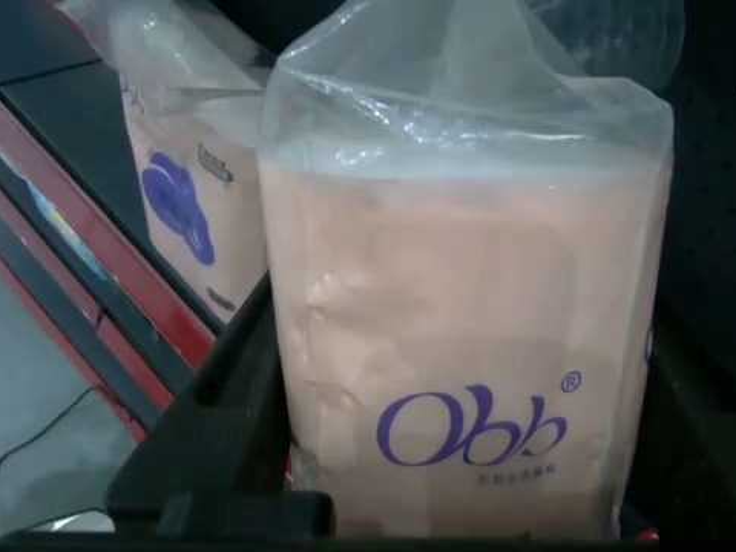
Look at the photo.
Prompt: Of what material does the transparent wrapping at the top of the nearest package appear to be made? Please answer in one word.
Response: Plastic

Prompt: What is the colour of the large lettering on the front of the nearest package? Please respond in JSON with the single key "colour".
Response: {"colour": "purple"}

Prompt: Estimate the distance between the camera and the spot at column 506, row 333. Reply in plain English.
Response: From the viewpoint of this photo, the spot at column 506, row 333 is 7.5 centimeters away.

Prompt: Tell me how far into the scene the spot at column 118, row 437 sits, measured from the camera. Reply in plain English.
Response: The spot at column 118, row 437 sits 123.3 centimeters from the camera.

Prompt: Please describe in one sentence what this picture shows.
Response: Two pale peach packages in clear wrapping stand against a dark background, with the nearer one bearing the brand name "Obb", while red and dark rails and a grey floor are visible on the left.

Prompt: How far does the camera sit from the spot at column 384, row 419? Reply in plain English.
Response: The depth of the spot at column 384, row 419 is 8.1 centimeters.

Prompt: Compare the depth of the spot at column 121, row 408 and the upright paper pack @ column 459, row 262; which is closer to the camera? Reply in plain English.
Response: When the spot at column 121, row 408 and the upright paper pack @ column 459, row 262 are compared by distance to the camera, the closer is the upright paper pack @ column 459, row 262.

